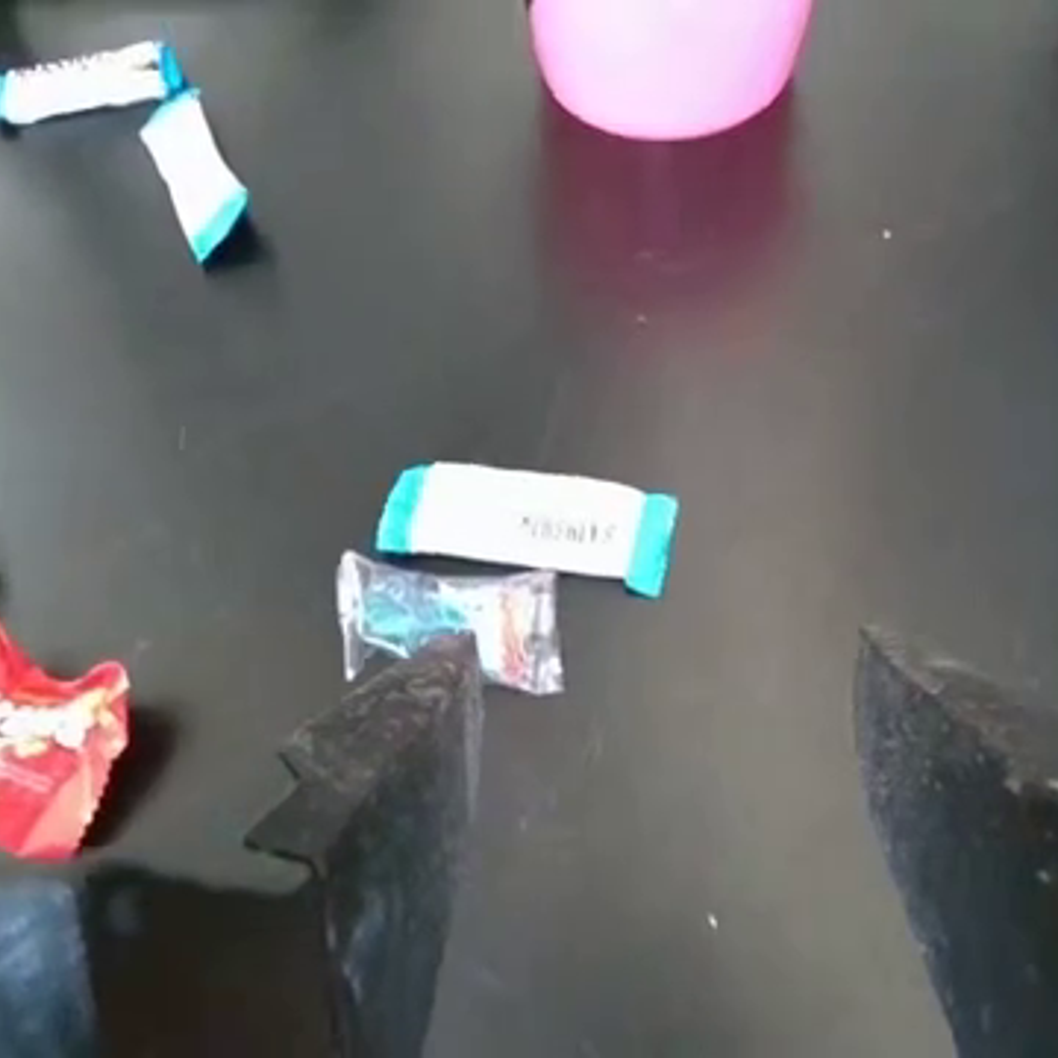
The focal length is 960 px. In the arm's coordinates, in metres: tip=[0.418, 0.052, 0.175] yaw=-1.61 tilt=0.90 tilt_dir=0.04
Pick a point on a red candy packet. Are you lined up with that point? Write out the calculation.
Red candy packet: at (4, 739)
Where the gripper would land if lowered straight down: (668, 916)
Offset right in the picture ≈ -0.187 m
Offset up in the picture ≈ 0.044 m
Picture right, in the arm's axes = (cos(yaw), sin(yaw)) = (cos(-1.61), sin(-1.61)) = (-0.039, -0.999)
Picture up, in the arm's axes = (-sin(yaw), cos(yaw)) = (0.999, -0.039)
Move = offset right · picture right + offset up · picture up = -0.187 · (-0.039, -0.999) + 0.044 · (0.999, -0.039) = (0.051, 0.185) m
Goal = tip + move = (0.418, 0.052) + (0.051, 0.185) = (0.469, 0.237) m
Length of the move = √(0.051² + 0.185²) = 0.192 m
Lined up (within 0.02 m)? 0.192 ≥ 0.02, so no
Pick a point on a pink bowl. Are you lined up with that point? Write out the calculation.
Pink bowl: at (665, 69)
Where the gripper would land if lowered straight down: (668, 916)
Offset right in the picture ≈ 0.012 m
Offset up in the picture ≈ 0.295 m
Picture right, in the arm's axes = (cos(yaw), sin(yaw)) = (cos(-1.61), sin(-1.61)) = (-0.039, -0.999)
Picture up, in the arm's axes = (-sin(yaw), cos(yaw)) = (0.999, -0.039)
Move = offset right · picture right + offset up · picture up = 0.012 · (-0.039, -0.999) + 0.295 · (0.999, -0.039) = (0.294, -0.023) m
Goal = tip + move = (0.418, 0.052) + (0.294, -0.023) = (0.712, 0.029) m
Length of the move = √(0.294² + (-0.023)²) = 0.295 m
Lined up (within 0.02 m)? 0.295 ≥ 0.02, so no
